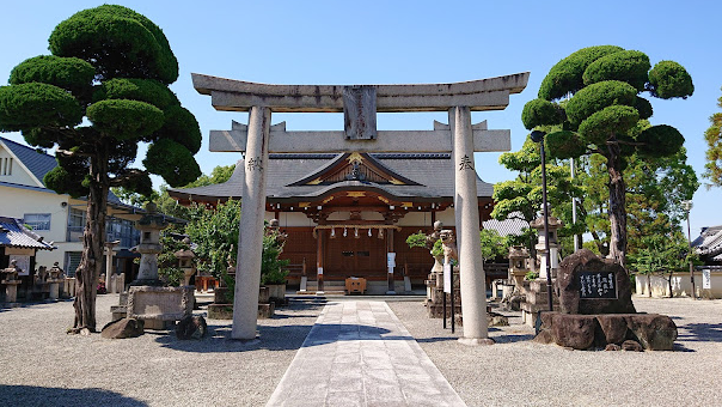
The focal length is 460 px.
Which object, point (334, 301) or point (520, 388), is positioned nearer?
point (520, 388)

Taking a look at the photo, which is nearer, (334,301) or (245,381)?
(245,381)

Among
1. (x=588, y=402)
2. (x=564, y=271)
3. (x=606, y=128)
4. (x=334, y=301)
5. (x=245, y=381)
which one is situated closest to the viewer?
(x=588, y=402)

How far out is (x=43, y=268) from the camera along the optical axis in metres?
20.4

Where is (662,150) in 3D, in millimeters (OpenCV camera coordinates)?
(7114, -1255, 10746)

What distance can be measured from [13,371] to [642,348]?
956 centimetres

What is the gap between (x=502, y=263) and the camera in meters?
23.8

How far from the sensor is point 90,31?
8921 mm

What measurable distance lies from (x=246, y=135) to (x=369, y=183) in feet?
45.6

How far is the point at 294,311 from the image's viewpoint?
567 inches

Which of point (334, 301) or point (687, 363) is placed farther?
point (334, 301)

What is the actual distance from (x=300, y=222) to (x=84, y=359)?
17.2 metres

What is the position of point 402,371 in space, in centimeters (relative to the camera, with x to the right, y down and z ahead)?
(56, 228, 619)

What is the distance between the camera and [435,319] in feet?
40.6

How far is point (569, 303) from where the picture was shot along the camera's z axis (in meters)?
8.11

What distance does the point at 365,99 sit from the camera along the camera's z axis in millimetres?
8927

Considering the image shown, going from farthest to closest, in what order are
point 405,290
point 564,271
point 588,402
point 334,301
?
point 405,290 → point 334,301 → point 564,271 → point 588,402

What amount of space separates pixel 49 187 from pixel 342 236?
48.6 feet

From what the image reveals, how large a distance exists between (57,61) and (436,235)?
35.6 feet

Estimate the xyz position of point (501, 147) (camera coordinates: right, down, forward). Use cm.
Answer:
(275, -109, 891)

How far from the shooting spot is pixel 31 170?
27.0 meters

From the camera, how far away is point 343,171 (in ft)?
79.0

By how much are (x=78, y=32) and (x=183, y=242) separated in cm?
878
